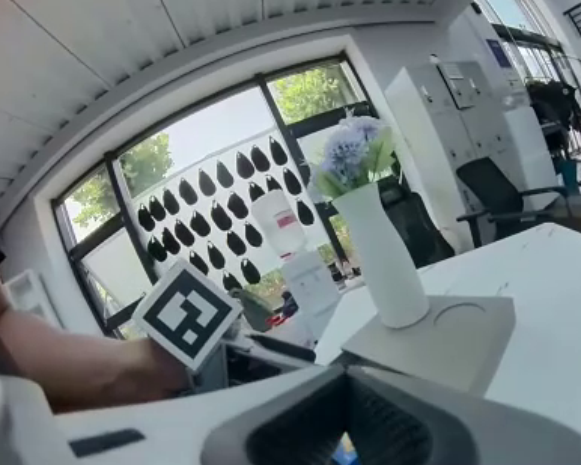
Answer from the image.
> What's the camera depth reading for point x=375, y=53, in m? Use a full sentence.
Point x=375, y=53 sits 1.86 m from the camera.
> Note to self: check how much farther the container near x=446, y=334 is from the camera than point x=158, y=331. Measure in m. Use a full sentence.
Along the depth axis, the container near x=446, y=334 lies beyond point x=158, y=331 by 0.08 m.
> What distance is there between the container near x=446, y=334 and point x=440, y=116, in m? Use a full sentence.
The estimated distance from point x=440, y=116 to the container near x=446, y=334 is 1.81 m.
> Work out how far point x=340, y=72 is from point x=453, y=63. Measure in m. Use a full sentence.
The straight-line distance between point x=340, y=72 and point x=453, y=63 is 1.15 m.
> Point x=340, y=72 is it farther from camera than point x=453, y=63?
Yep
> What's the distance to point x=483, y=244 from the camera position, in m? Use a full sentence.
The photo places point x=483, y=244 at a depth of 1.40 m.
